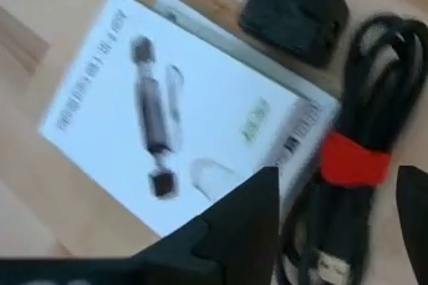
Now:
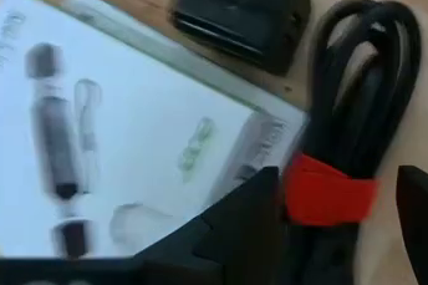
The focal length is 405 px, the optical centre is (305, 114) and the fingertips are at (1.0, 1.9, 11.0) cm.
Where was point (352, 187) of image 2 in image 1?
[371, 159]
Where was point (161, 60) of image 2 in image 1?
[228, 53]
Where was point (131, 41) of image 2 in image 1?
[205, 37]
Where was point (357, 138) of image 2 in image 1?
[377, 122]
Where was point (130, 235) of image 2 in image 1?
[204, 184]
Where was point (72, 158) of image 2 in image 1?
[164, 125]
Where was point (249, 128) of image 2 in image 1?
[294, 110]
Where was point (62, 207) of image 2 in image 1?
[155, 160]
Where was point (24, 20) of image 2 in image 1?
[126, 18]
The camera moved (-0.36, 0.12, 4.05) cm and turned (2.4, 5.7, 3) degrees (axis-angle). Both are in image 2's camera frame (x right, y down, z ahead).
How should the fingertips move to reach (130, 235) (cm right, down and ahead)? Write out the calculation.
Same point in image 1: (204, 184)
Lens distortion: small
Corrected for the turn = (204, 184) rotated by (-2.4, -5.7, -3) degrees = (163, 211)
Disparity in x = 163 - 130 = 33 px
Pixels from centre = 163 - 305 = -142 px
Depth = (focal length × move right - pixels from centre × move ahead) / disparity = (405 × (-0.36) - (-142) × 4.05) / 33 = (-145.8 - (-575.1)) / 33 = 429.3 / 33 = 13.0 cm
Right of the camera = (x - centre x) × depth / focal length = (130 - 305) × 13.0 / 405 = -5.6 cm
Down from the camera = (y - centre y) × depth / focal length = (235 - 114) × 13.0 / 405 = 3.9 cm
From the fingertips = (right, down, depth) - fingertips = (-5.6, 3.9, 13.0) - (1.0, 1.9, 11.0) = (-6.6, 2.0, 2.0) cm
If I closed now, would that point be between the fingertips? no
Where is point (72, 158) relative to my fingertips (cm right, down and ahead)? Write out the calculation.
Same point in image 1: (164, 125)
Lens distortion: small
Corrected for the turn = (164, 125) rotated by (-2.4, -5.7, -3) degrees = (118, 152)
Disparity in x = 118 - 72 = 46 px
Pixels from centre = 118 - 305 = -187 px
Depth = (focal length × move right - pixels from centre × move ahead) / disparity = (405 × (-0.36) - (-187) × 4.05) / 46 = (-145.8 - (-757.35)) / 46 = 611.55 / 46 = 13.3 cm
Right of the camera = (x - centre x) × depth / focal length = (72 - 305) × 13.3 / 405 = -7.7 cm
Down from the camera = (y - centre y) × depth / focal length = (158 - 114) × 13.3 / 405 = 1.4 cm
From the fingertips = (right, down, depth) - fingertips = (-7.7, 1.4, 13.3) - (1.0, 1.9, 11.0) = (-8.7, -0.5, 2.3) cm
If I closed now, would that point be between the fingertips? no
